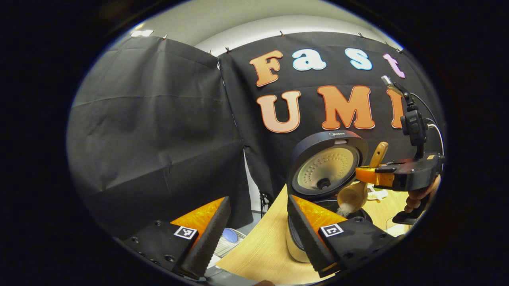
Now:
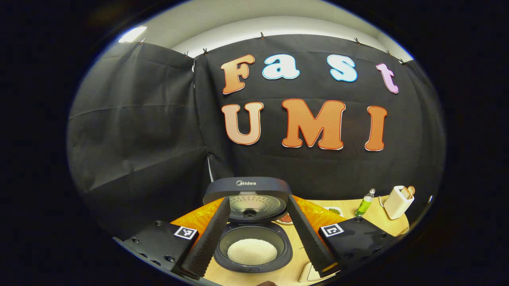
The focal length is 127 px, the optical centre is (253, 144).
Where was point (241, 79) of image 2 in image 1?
[273, 71]
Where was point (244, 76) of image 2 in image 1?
[276, 69]
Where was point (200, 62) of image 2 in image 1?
[224, 60]
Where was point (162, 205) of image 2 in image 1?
[200, 203]
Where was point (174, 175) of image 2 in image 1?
[214, 169]
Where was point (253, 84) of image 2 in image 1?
[285, 75]
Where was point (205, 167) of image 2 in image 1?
[242, 161]
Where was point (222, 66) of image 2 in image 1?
[250, 62]
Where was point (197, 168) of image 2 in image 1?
[235, 162]
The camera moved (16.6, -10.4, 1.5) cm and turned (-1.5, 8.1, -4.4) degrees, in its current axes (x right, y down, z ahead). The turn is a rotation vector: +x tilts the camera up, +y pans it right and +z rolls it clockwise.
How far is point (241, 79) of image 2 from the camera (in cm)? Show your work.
In image 1: (273, 71)
Lens distortion: too large to triangulate
Estimated depth: about 77.7 cm
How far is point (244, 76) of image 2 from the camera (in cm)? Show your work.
In image 1: (276, 69)
Lens distortion: too large to triangulate
Estimated depth: about 76.0 cm
